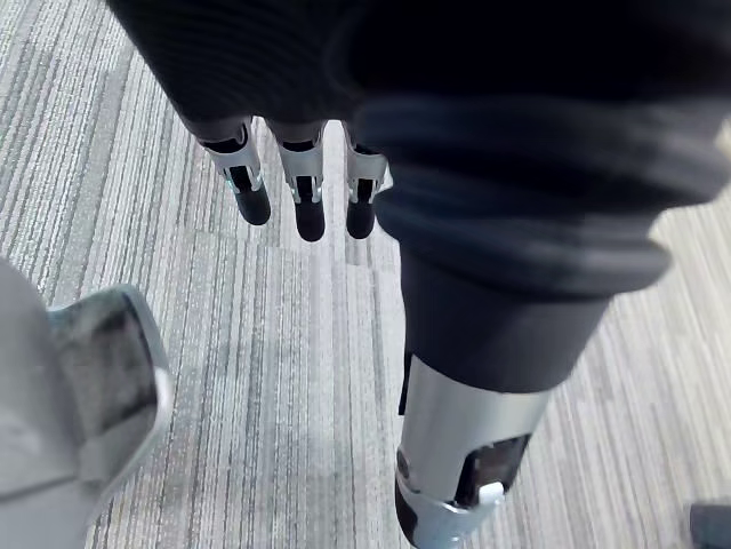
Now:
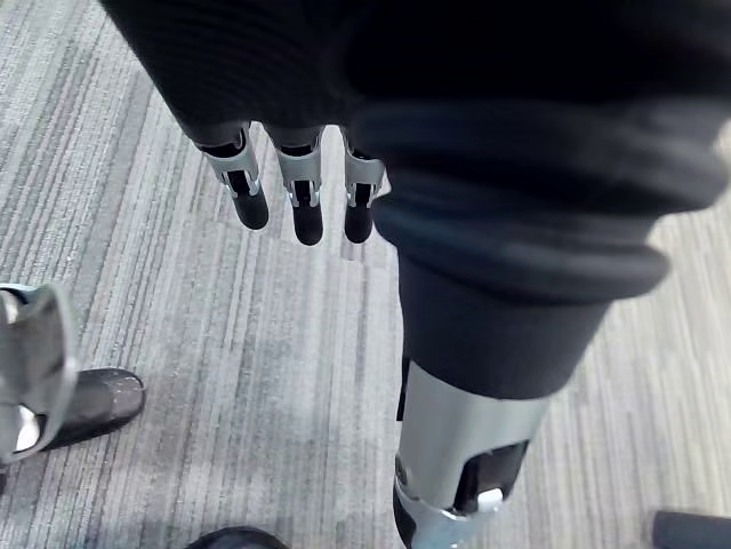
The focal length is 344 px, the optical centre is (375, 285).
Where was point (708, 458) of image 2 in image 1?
[729, 441]
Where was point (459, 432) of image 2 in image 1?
on the gripper
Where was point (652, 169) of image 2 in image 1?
on the gripper
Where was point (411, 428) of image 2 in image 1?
on the gripper
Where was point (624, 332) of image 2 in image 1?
[637, 320]
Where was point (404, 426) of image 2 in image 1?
on the gripper
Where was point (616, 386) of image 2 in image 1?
[637, 377]
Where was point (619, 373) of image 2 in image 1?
[638, 363]
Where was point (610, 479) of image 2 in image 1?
[645, 477]
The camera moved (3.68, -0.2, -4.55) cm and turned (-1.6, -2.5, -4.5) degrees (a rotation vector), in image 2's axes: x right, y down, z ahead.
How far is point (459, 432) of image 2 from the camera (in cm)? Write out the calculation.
In image 1: it moves with the camera, so can't triangulate
Depth by eye ≈ 6.7 cm
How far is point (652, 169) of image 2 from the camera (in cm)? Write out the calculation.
In image 1: it moves with the camera, so can't triangulate
Depth by eye ≈ 4.6 cm
